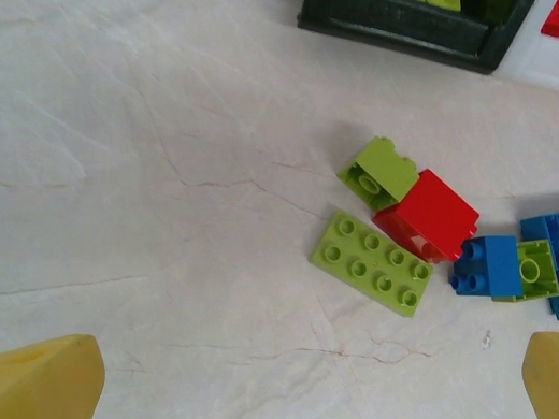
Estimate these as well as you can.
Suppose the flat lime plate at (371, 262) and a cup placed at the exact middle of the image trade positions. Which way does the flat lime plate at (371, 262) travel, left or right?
left
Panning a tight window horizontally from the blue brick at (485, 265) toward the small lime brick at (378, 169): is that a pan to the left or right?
left
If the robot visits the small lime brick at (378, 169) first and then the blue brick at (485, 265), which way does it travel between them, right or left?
right
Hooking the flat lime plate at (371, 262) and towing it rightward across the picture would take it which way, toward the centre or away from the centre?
away from the centre
